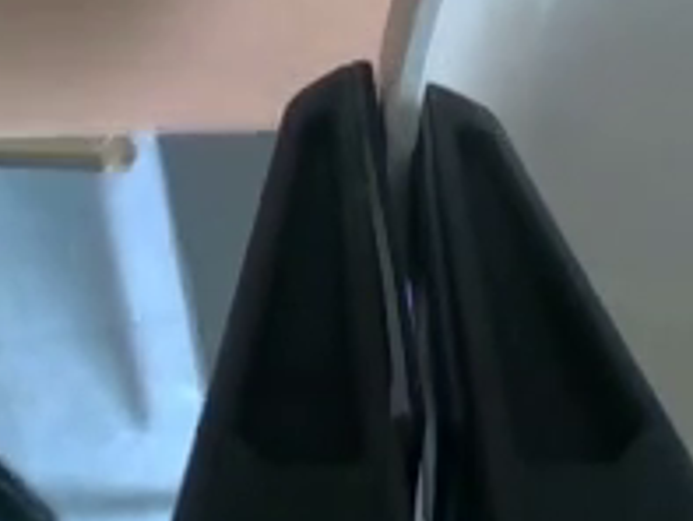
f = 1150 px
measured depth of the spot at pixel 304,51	22.6cm
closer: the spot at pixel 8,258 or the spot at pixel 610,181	The spot at pixel 610,181
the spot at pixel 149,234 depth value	111.1cm
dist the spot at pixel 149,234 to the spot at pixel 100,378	14.5cm
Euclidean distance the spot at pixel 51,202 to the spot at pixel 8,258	6.5cm
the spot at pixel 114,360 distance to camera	110.7cm
